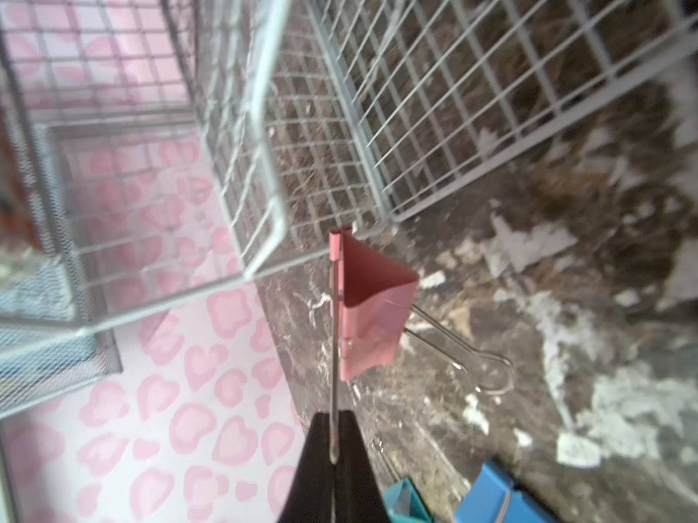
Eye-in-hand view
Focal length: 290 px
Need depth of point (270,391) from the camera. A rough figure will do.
537 millimetres

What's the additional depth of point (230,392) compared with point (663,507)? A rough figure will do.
404 millimetres

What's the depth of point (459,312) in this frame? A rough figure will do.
151 millimetres

